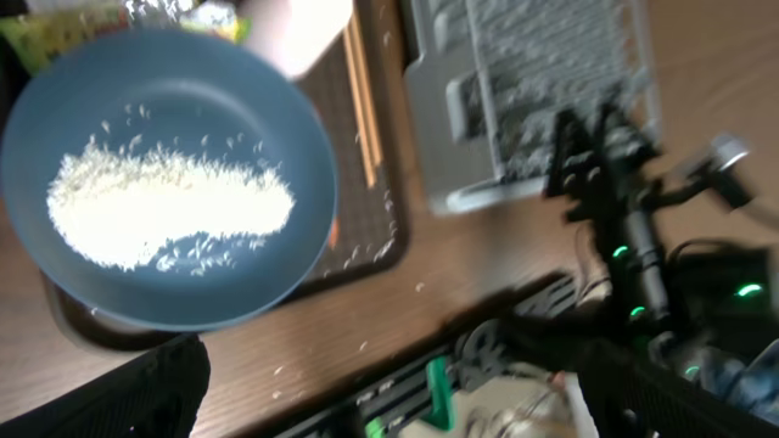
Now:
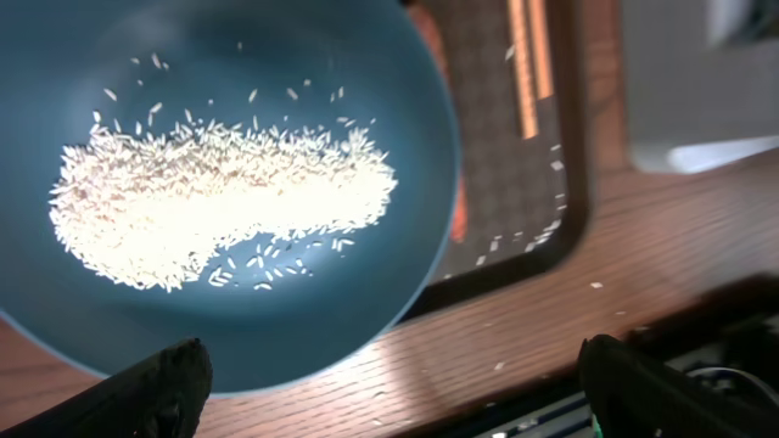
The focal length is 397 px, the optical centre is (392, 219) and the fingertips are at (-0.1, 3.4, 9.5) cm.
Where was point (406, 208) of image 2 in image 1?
[300, 221]
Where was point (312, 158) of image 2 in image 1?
[240, 182]
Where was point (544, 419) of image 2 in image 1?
[398, 379]
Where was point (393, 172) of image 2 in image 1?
[293, 195]
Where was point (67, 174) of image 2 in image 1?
[63, 173]
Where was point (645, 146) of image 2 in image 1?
[435, 197]
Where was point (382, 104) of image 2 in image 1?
[288, 153]
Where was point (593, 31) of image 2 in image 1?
[401, 133]
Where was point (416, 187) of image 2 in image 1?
[308, 208]
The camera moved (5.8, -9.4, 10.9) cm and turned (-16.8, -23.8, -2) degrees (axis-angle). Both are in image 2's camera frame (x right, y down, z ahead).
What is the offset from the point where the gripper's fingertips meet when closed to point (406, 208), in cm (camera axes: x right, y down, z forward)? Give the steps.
Same point in image 1: (300, 221)
Lens distortion: small
Corrected for the turn = (300, 221) rotated by (16.8, 23.8, 2) degrees = (470, 100)
Disparity in y = 100 − 208 = -108 px
Pixels from centre = 100 − 219 = -119 px
Depth = (focal length × move down − pixels from centre × move ahead) ÷ disparity = (397 × (-9.4) − (-119) × 10.9) ÷ (-108) = (-3731.8 − (-1297.1)) ÷ (-108) = -2434.7 ÷ (-108) = 22.5 cm
Right of the camera = (x − centre x) × depth ÷ focal length = (406 − 392) × 22.5 ÷ 397 = 0.8 cm
Down from the camera = (y − centre y) × depth ÷ focal length = (208 − 219) × 22.5 ÷ 397 = -0.6 cm
Offset = (right, down, depth) − fingertips = (0.8, -0.6, 22.5) − (-0.1, 3.4, 9.5) = (0.9, -4.0, 13.0) cm
Between the fingers? no
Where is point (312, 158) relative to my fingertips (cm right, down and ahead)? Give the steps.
Same point in image 1: (240, 182)
Lens distortion: small
Corrected for the turn = (240, 182) rotated by (16.8, 23.8, 2) degrees = (412, 60)
Disparity in x = 412 − 312 = 100 px
Pixels from centre = 412 − 392 = 20 px
Depth = (focal length × move right − pixels from centre × move ahead) ÷ disparity = (397 × 5.8 − 20 × 10.9) ÷ 100 = (2302.6 − 218) ÷ 100 = 2084.6 ÷ 100 = 20.8 cm
Right of the camera = (x − centre x) × depth ÷ focal length = (312 − 392) × 20.8 ÷ 397 = -4.2 cm
Down from the camera = (y − centre y) × depth ÷ focal length = (158 − 219) × 20.8 ÷ 397 = -3.2 cm
Offset = (right, down, depth) − fingertips = (-4.2, -3.2, 20.8) − (-0.1, 3.4, 9.5) = (-4.1, -6.6, 11.3) cm
Between the fingers? no
